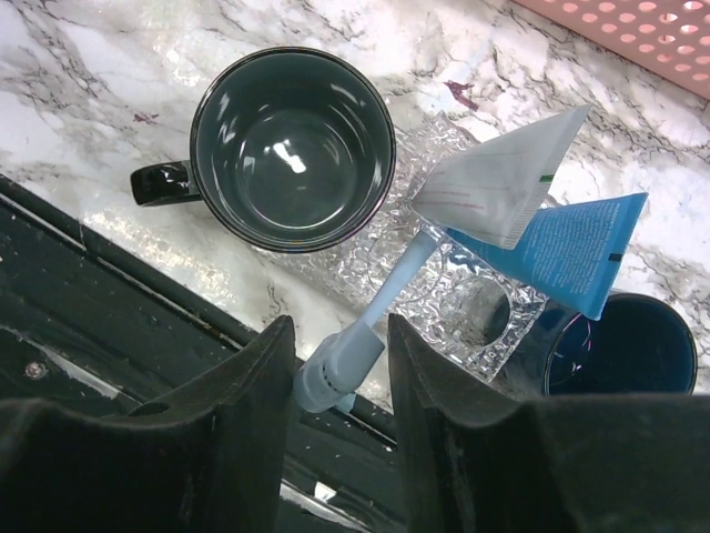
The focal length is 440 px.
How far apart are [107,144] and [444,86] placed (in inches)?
8.57

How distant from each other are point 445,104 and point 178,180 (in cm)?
18.3

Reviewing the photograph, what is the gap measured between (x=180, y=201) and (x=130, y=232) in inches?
3.34

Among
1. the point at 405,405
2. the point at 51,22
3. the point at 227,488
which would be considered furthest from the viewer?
the point at 51,22

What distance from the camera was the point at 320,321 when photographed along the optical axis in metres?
0.294

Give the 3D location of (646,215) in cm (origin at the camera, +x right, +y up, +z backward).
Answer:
(21.3, 4.0, -31.9)

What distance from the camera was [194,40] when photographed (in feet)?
0.868

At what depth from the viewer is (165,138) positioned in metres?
0.268

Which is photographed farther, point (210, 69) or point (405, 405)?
point (210, 69)

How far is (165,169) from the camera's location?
0.635 feet

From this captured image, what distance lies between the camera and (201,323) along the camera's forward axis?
286mm

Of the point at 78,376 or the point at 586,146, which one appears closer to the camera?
the point at 78,376

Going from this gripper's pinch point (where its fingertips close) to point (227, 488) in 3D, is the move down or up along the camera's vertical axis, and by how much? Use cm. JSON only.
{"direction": "down", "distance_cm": 1.7}

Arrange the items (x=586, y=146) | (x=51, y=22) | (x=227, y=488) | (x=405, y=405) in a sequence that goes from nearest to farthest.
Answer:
(x=227, y=488), (x=405, y=405), (x=51, y=22), (x=586, y=146)

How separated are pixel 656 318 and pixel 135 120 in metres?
0.325

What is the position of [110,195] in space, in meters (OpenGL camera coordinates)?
(-0.154, 0.046, -0.268)

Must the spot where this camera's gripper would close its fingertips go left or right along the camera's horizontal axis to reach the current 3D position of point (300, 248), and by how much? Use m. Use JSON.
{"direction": "left", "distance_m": 0.021}

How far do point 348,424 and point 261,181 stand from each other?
17.7 cm

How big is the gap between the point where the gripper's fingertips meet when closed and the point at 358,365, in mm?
20

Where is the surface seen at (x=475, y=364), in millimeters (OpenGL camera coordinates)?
(61, -49, -225)

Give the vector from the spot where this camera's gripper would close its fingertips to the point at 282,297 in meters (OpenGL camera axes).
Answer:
(-0.045, 0.001, -0.140)

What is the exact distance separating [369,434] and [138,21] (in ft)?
1.007

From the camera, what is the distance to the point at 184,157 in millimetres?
271

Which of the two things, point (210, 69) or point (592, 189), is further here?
point (592, 189)

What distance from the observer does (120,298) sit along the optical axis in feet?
0.906

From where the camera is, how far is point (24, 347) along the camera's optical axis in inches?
10.58

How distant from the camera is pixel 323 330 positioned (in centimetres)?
29.5
